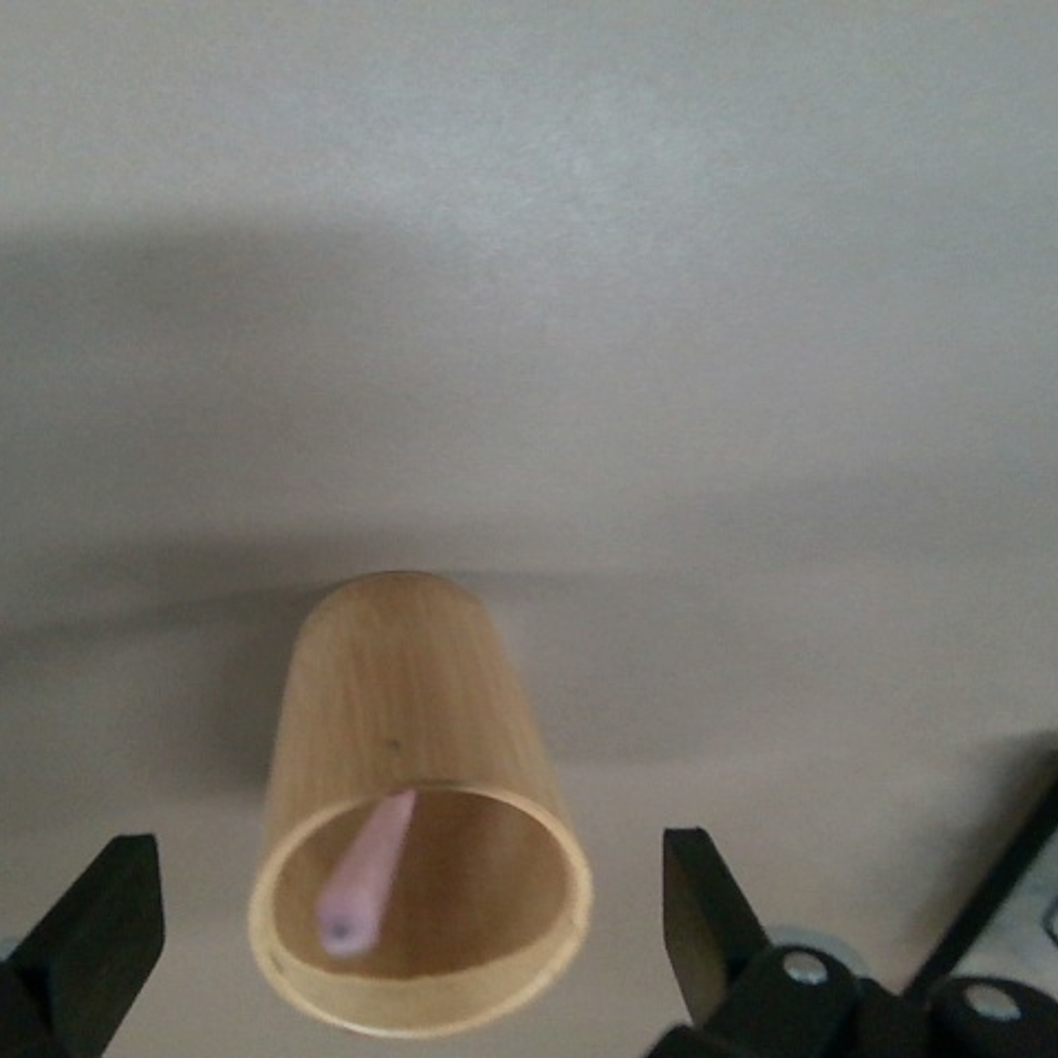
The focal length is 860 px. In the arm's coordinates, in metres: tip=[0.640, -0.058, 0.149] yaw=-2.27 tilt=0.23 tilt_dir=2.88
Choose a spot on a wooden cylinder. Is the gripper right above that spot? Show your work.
Wooden cylinder: at (406, 695)
Where the gripper would land: (396, 561)
Error right in the picture ≈ 0.001 m
Error up in the picture ≈ -0.010 m
Picture right, in the arm's axes = (cos(yaw), sin(yaw)) = (cos(-2.27), sin(-2.27)) = (-0.644, -0.765)
Picture up, in the arm's axes = (-sin(yaw), cos(yaw)) = (0.765, -0.644)
Move = error right × picture right + error up × picture up = 0.001 × (-0.644, -0.765) + (-0.010) × (0.765, -0.644) = (-0.008, 0.006) m
Goal = tip + move = (0.640, -0.058) + (-0.008, 0.006) = (0.632, -0.052) m
Length of the move = √((-0.008)² + 0.006²) = 0.010 m
Lined up (within 0.02 m)? 0.010 < 0.02, so yes
